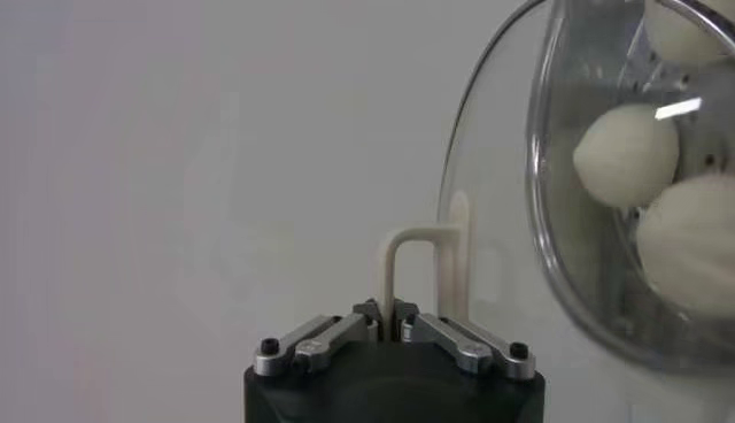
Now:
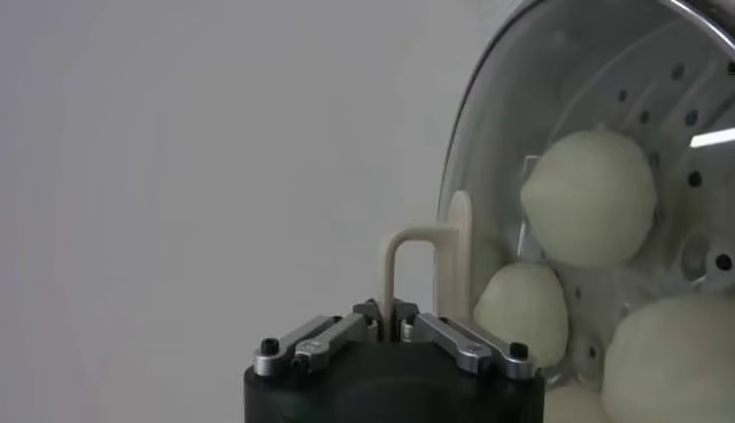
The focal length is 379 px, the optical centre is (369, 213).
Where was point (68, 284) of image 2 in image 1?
[164, 178]
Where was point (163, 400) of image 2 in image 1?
[242, 291]
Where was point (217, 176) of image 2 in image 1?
[302, 83]
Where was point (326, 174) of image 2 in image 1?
[405, 83]
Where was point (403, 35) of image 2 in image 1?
out of view
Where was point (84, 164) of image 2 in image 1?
[184, 70]
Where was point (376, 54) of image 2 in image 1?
out of view
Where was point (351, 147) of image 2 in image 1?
[430, 58]
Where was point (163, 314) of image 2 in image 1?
[247, 210]
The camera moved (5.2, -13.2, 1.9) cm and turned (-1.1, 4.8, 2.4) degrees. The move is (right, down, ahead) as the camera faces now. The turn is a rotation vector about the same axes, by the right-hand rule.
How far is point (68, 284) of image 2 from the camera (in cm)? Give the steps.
In image 1: (164, 178)
Lens distortion: small
With the camera's turn undone = (164, 178) rotated by (1.1, -4.8, -2.4) degrees = (119, 178)
Shift in y = 178 - 284 = -106 px
Pixels from centre = 178 - 213 = -35 px
Depth = (focal length × move down - pixels from centre × move ahead) / shift = (379 × (-13.2) - (-35) × 1.9) / (-106) = (-5002.8 - (-66.5)) / (-106) = -4936.3 / (-106) = 46.6 cm
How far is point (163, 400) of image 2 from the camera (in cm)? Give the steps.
In image 1: (242, 291)
Lens distortion: small
With the camera's turn undone = (242, 291) rotated by (1.1, -4.8, -2.4) degrees = (210, 292)
Shift in y = 292 - 400 = -108 px
Pixels from centre = 292 - 213 = 79 px
Depth = (focal length × move down - pixels from centre × move ahead) / shift = (379 × (-13.2) - 79 × 1.9) / (-108) = (-5002.8 - 150.1) / (-108) = -5152.9 / (-108) = 47.7 cm
